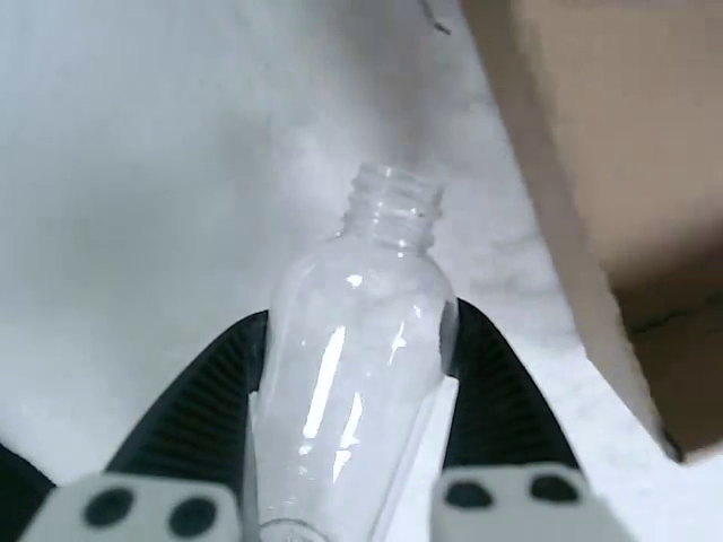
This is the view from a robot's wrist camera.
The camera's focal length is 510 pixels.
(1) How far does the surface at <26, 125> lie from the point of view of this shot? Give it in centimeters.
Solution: 15.0
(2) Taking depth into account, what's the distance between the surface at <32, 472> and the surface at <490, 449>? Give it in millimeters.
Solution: 188
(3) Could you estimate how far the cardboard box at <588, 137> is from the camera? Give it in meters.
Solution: 0.146
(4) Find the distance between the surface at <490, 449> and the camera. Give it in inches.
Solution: 3.5
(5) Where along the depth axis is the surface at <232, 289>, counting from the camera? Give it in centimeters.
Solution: 16.7
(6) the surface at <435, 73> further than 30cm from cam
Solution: no
